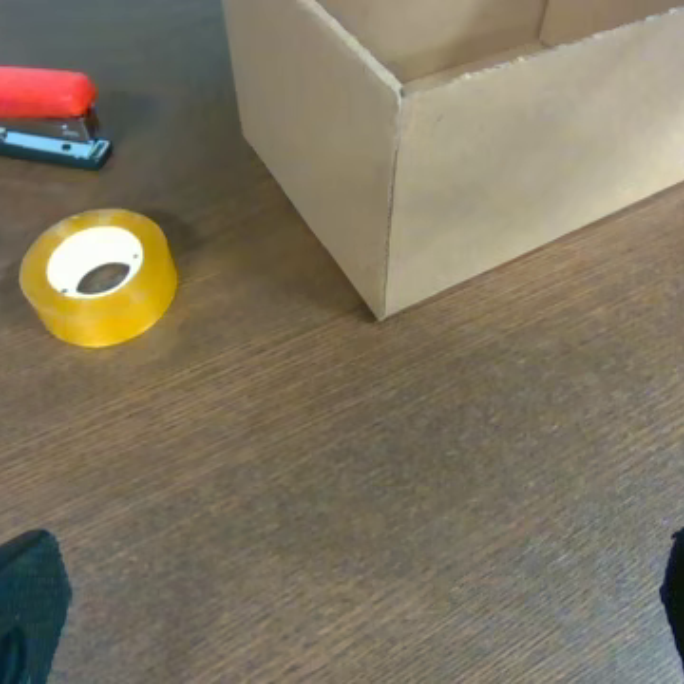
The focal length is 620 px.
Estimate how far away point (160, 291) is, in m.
0.24
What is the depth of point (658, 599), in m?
0.19
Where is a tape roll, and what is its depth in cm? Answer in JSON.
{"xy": [82, 259], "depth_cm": 24.7}
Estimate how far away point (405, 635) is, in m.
0.18
